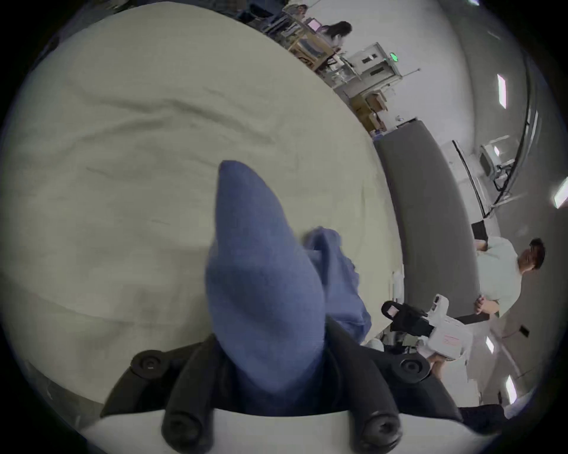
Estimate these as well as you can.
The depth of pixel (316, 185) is thirty-eight centimetres.
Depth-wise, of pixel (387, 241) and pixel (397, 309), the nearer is pixel (397, 309).
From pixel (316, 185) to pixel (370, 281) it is thirty-five centimetres.
